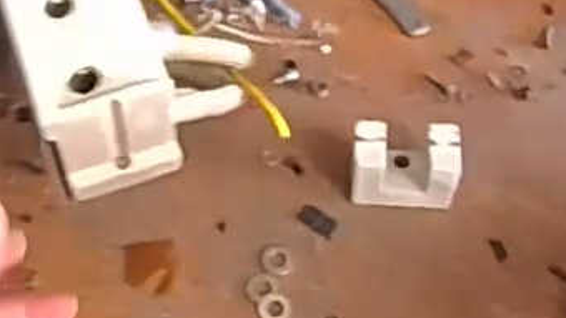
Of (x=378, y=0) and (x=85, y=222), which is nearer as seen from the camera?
(x=85, y=222)

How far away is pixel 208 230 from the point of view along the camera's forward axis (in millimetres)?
499

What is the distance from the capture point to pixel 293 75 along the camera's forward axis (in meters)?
0.55

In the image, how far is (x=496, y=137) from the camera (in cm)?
53.0

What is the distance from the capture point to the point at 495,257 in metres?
0.49

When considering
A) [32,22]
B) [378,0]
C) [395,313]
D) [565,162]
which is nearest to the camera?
[32,22]

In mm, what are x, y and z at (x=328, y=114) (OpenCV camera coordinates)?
(25, -25, 535)

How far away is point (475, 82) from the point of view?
55.0 centimetres

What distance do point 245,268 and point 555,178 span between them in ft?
0.57

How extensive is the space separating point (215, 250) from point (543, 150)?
18.7cm

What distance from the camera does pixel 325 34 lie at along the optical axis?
0.57 metres

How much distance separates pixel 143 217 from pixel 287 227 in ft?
0.25

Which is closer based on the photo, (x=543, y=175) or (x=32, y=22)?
(x=32, y=22)

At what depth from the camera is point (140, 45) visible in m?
0.40

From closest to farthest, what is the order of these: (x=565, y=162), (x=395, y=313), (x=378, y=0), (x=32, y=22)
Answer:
(x=32, y=22), (x=395, y=313), (x=565, y=162), (x=378, y=0)

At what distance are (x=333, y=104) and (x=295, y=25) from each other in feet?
0.19

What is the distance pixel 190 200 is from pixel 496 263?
0.16 meters

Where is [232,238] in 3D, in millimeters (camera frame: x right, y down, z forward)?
(-26, 41, 496)

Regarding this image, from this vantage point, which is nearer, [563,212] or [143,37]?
[143,37]

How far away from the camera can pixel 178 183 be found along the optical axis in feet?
1.69

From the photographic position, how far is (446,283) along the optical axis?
0.48 m

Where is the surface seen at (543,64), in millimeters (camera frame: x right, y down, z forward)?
(151, -55, 557)

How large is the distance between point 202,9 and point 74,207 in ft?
0.48
